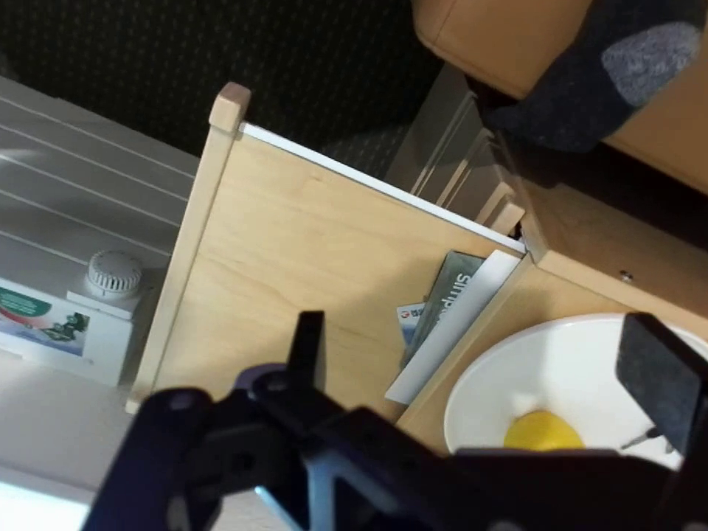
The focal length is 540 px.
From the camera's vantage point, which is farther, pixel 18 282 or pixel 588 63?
pixel 18 282

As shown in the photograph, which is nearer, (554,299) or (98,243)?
(554,299)

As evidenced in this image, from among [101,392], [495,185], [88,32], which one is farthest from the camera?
[88,32]

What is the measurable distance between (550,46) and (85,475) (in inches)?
26.31

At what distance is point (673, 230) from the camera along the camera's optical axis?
60.7cm

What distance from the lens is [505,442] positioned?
529 millimetres

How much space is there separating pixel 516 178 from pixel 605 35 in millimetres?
190

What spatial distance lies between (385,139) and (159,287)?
0.656 metres

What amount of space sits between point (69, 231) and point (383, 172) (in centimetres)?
70.0

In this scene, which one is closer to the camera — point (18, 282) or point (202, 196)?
point (202, 196)

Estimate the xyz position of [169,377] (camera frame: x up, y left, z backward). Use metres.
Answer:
(-0.124, 0.202, -0.603)

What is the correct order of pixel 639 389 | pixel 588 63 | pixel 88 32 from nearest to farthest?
pixel 639 389 < pixel 588 63 < pixel 88 32

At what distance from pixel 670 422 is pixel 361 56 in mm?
1107

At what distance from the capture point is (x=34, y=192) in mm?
802

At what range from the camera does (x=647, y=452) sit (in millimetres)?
549

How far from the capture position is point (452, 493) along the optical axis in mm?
75

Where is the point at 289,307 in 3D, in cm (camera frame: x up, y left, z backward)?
(-4.1, 6.3, -53.4)

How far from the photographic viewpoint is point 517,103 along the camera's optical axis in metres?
0.412

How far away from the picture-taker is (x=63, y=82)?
119.4 cm

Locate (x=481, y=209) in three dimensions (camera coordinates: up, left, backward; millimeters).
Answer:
(57, -128, -540)

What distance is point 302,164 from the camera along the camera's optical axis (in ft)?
1.465

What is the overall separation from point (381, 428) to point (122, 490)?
4.2cm

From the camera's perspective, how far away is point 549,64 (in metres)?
0.393
